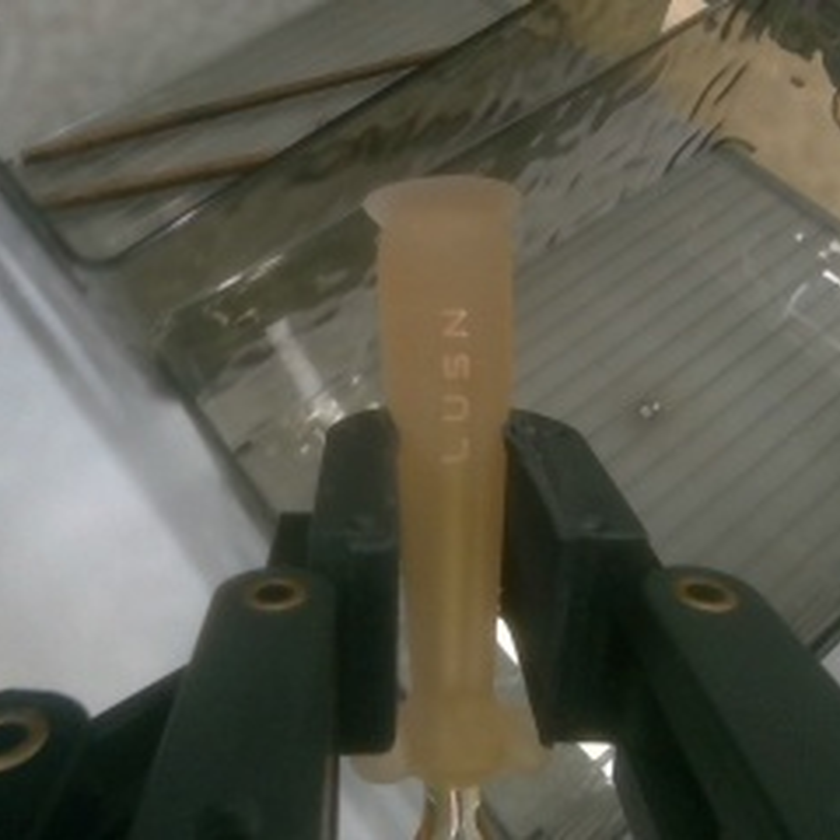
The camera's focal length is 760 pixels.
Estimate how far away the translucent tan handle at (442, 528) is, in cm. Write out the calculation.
Real size ~ 6.8 cm
Edge pixels: (442, 180), (442, 785)
Apparent size = 785 - 180 = 605 px
Depth = focal length * real size / apparent size = 760 * 6.8 / 605 = 8.5 cm
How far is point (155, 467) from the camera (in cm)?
26.0
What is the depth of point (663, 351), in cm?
27.1
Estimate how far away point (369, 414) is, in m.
0.10
